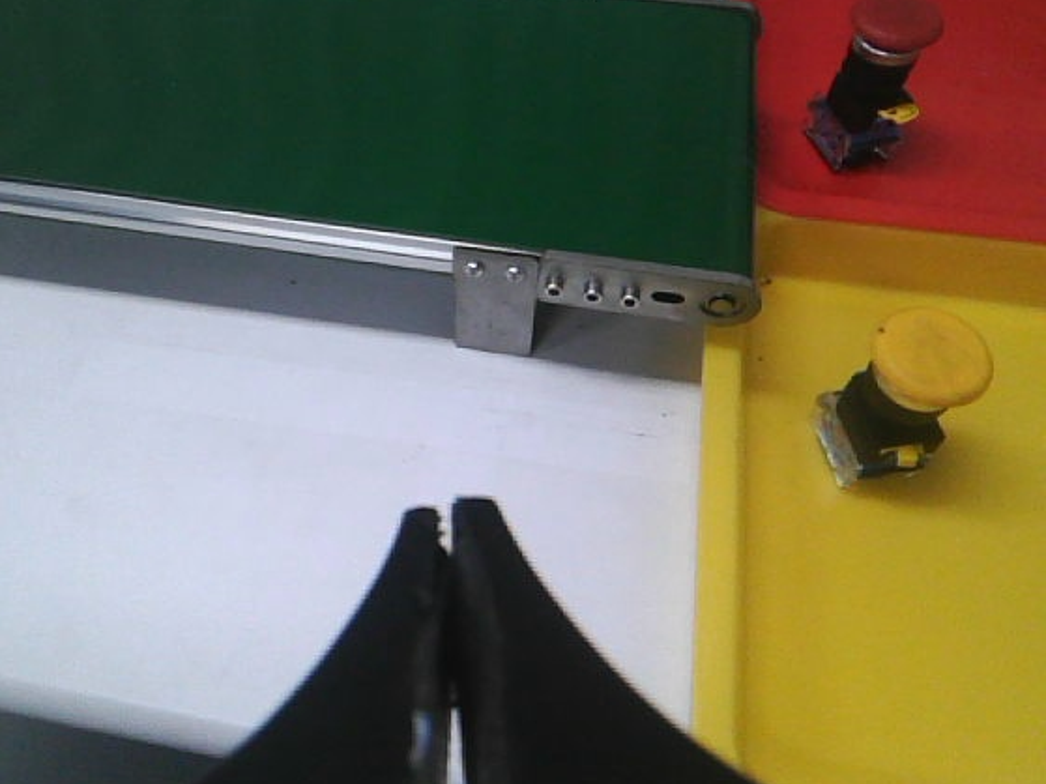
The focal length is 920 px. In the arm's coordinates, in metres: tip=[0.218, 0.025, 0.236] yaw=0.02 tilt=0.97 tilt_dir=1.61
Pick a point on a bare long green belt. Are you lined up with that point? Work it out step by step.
Bare long green belt: pixel (549, 148)
Where the gripper would land if lowered straight down: below the picture
Offset right in the picture ≈ 0.035 m
Offset up in the picture ≈ 0.231 m
Picture right, in the arm's axes = (cos(yaw), sin(yaw)) = (cos(0.02), sin(0.02)) = (1.000, 0.020)
Picture up, in the arm's axes = (-sin(yaw), cos(yaw)) = (-0.020, 1.000)
Move = offset right × picture right + offset up × picture up = 0.035 × (1.000, 0.020) + 0.231 × (-0.020, 1.000) = (0.030, 0.232) m
New position = tip + move = (0.218, 0.025) + (0.030, 0.232) = (0.248, 0.257) m
Length of the move = √(0.030² + 0.232²) = 0.234 m
Lined up (within 0.02 m)? 0.234 ≥ 0.02, so no
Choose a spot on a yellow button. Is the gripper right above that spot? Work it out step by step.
Yellow button: pixel (930, 363)
Where the gripper would land if lowered straight down: below the picture
Offset right in the picture ≈ 0.150 m
Offset up in the picture ≈ 0.122 m
Picture right, in the arm's axes = (cos(yaw), sin(yaw)) = (cos(0.02), sin(0.02)) = (1.000, 0.020)
Picture up, in the arm's axes = (-sin(yaw), cos(yaw)) = (-0.020, 1.000)
Move = offset right × picture right + offset up × picture up = 0.150 × (1.000, 0.020) + 0.122 × (-0.020, 1.000) = (0.148, 0.125) m
New position = tip + move = (0.218, 0.025) + (0.148, 0.125) = (0.366, 0.150) m
Length of the move = √(0.148² + 0.125²) = 0.194 m
Lined up (within 0.02 m)? 0.194 ≥ 0.02, so no
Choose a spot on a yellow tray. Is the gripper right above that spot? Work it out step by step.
Yellow tray: pixel (872, 612)
Where the gripper would land if lowered straight down: below the picture
Offset right in the picture ≈ 0.140 m
Offset up in the picture ≈ 0.065 m
Picture right, in the arm's axes = (cos(yaw), sin(yaw)) = (cos(0.02), sin(0.02)) = (1.000, 0.020)
Picture up, in the arm's axes = (-sin(yaw), cos(yaw)) = (-0.020, 1.000)
Move = offset right × picture right + offset up × picture up = 0.140 × (1.000, 0.020) + 0.065 × (-0.020, 1.000) = (0.139, 0.068) m
New position = tip + move = (0.218, 0.025) + (0.139, 0.068) = (0.357, 0.093) m
Length of the move = √(0.139² + 0.068²) = 0.155 m
Lined up (within 0.02 m)? 0.155 ≥ 0.02, so no
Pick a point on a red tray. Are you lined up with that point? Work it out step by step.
Red tray: pixel (964, 173)
Where the gripper would land if lowered straight down: below the picture
Offset right in the picture ≈ 0.241 m
Offset up in the picture ≈ 0.275 m
Picture right, in the arm's axes = (cos(yaw), sin(yaw)) = (cos(0.02), sin(0.02)) = (1.000, 0.020)
Picture up, in the arm's axes = (-sin(yaw), cos(yaw)) = (-0.020, 1.000)
Move = offset right × picture right + offset up × picture up = 0.241 × (1.000, 0.020) + 0.275 × (-0.020, 1.000) = (0.235, 0.280) m
New position = tip + move = (0.218, 0.025) + (0.235, 0.280) = (0.453, 0.305) m
Length of the move = √(0.235² + 0.280²) = 0.366 m
Lined up (within 0.02 m)? 0.366 ≥ 0.02, so no
